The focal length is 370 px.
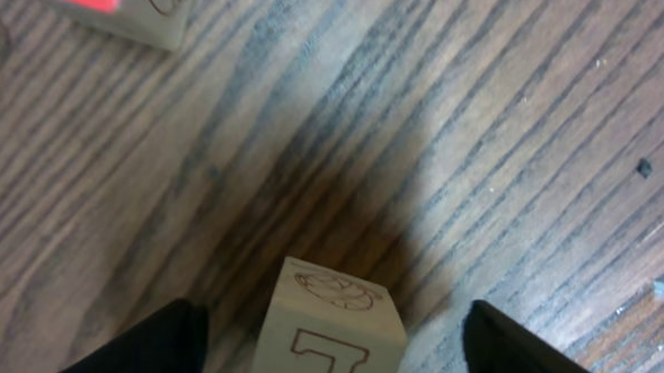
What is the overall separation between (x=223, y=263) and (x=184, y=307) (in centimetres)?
2.1

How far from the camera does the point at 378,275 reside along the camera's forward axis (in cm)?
10.6

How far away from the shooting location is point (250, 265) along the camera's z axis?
0.10 metres

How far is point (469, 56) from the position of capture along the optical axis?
99mm

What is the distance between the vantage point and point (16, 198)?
0.334 feet

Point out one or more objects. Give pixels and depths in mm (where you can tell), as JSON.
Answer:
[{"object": "red cube", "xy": [113, 2]}, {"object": "pale cube", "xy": [327, 316], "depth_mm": 77}]

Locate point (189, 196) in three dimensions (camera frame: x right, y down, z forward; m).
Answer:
(-0.040, 0.003, 0.102)

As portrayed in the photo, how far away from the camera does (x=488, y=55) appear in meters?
0.10

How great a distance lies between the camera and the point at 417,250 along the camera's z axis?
0.10 m

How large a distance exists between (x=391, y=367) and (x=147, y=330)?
5.1 cm

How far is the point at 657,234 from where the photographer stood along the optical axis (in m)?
0.10

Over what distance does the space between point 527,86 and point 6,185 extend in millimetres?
148

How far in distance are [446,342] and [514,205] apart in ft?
0.14

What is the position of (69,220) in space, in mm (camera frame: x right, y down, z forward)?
(-76, 10, 103)

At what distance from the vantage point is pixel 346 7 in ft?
0.32
